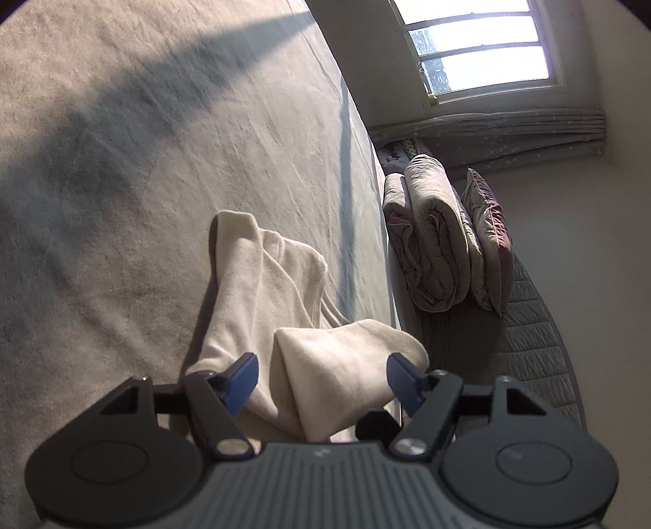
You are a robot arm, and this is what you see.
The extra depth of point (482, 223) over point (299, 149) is 74.3 centimeters.
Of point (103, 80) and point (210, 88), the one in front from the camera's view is point (103, 80).
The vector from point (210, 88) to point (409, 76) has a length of 230.8 centimeters.
